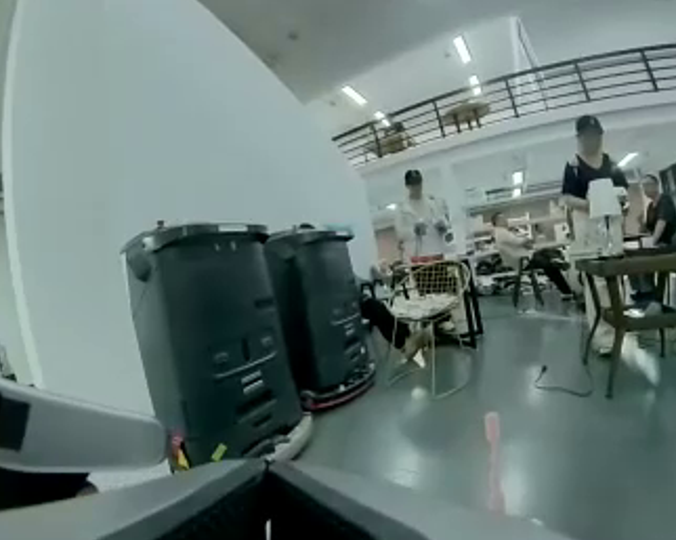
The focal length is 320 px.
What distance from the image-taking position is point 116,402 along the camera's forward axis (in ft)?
1.896

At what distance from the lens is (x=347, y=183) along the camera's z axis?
385.2cm

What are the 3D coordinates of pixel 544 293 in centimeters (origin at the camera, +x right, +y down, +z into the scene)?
(285.7, 25.3, 413.7)

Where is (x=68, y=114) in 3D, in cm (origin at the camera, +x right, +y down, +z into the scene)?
(-62.0, -40.2, 56.4)

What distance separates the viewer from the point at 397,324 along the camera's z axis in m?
2.421

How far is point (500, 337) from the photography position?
268.1cm

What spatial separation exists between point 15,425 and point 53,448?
1.8 cm

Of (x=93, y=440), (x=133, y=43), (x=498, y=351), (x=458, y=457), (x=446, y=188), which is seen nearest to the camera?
(x=93, y=440)

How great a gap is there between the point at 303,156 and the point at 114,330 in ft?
9.078

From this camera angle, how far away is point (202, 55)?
213.6cm

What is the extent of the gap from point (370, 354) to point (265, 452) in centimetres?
118.0

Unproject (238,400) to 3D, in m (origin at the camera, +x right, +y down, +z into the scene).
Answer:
(-0.356, 0.476, 1.052)

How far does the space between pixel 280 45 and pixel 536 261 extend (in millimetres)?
5557

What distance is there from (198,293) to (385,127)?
609.4 centimetres

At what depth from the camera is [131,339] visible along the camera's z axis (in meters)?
0.644

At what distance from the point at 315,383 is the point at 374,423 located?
39.1cm

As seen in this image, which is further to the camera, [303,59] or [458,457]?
[303,59]

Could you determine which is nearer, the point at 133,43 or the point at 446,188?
the point at 133,43

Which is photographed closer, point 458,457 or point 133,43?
point 458,457

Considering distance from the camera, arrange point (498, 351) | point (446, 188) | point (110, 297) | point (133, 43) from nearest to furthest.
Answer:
1. point (110, 297)
2. point (133, 43)
3. point (498, 351)
4. point (446, 188)

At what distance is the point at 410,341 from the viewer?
96.32 inches

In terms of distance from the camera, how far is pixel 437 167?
5622 millimetres

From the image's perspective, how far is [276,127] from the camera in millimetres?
2754
